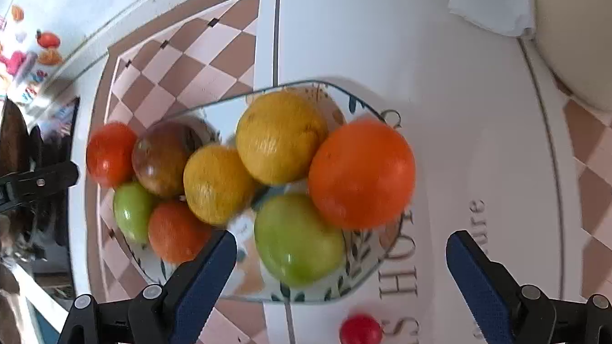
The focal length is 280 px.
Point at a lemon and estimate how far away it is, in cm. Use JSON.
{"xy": [281, 138], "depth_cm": 15.9}
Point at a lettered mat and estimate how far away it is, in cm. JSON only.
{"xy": [456, 120], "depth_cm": 20.2}
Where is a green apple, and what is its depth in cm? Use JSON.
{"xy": [297, 238], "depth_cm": 15.2}
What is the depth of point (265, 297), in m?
0.179
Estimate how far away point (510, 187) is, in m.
0.183
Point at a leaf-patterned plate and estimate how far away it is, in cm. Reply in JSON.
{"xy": [324, 295], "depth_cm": 17.2}
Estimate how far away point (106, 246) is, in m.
0.261
